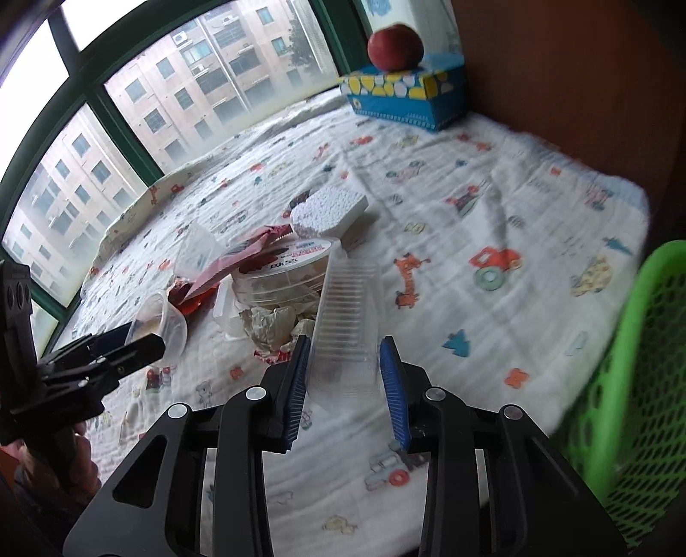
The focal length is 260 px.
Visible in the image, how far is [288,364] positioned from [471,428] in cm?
6.8

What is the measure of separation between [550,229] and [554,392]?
13.3 cm

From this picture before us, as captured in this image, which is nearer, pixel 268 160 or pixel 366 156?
pixel 366 156

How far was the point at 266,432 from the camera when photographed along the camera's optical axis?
0.210 feet

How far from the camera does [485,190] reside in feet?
0.721

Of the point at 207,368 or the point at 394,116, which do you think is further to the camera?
the point at 394,116

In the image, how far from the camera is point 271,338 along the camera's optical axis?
157 mm

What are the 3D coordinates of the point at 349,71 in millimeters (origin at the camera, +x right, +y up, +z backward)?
(10, 571, -574)

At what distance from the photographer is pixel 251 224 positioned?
0.323 m

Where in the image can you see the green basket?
(643, 364)

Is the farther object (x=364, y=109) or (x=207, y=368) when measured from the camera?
(x=364, y=109)

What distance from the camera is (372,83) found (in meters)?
0.331

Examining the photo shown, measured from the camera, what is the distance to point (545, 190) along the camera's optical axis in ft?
0.625

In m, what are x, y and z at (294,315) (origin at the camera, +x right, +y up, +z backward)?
(-0.032, -0.024, -0.163)

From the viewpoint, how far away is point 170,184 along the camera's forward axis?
51.9cm

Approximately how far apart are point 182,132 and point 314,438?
71.3cm

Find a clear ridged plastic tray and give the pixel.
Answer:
(345, 317)

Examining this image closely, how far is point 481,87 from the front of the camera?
10.08 inches

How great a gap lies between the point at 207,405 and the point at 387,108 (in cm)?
46.0
